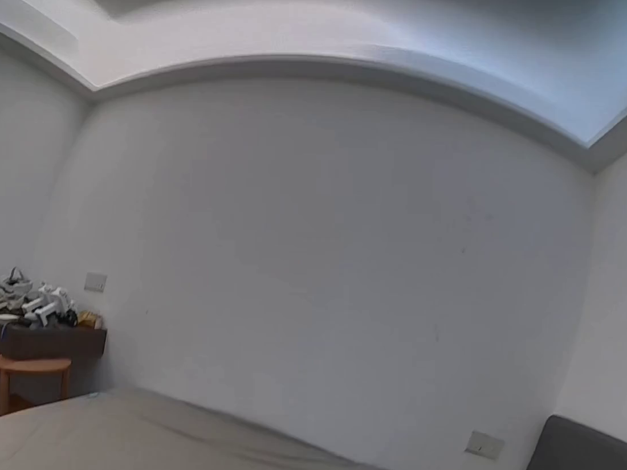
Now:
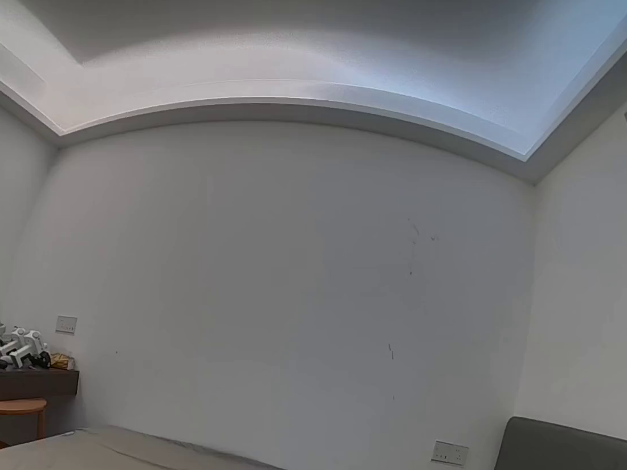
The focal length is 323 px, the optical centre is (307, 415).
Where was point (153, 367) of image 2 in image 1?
[184, 331]
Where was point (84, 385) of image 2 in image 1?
[111, 345]
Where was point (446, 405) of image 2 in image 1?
[486, 395]
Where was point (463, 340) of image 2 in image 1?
[511, 329]
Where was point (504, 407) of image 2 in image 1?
[544, 404]
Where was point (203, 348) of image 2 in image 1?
[238, 314]
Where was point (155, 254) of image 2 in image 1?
[191, 213]
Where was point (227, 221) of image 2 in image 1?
[269, 182]
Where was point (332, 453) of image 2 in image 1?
[364, 433]
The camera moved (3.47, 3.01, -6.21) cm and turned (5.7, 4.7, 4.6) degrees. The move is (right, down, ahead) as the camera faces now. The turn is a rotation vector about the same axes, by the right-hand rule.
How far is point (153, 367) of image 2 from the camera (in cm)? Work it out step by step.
In image 1: (184, 331)
Lens distortion: too large to triangulate
Depth: about 149.7 cm
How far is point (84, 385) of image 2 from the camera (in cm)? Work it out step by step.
In image 1: (111, 345)
Lens distortion: too large to triangulate
Depth: about 154.1 cm
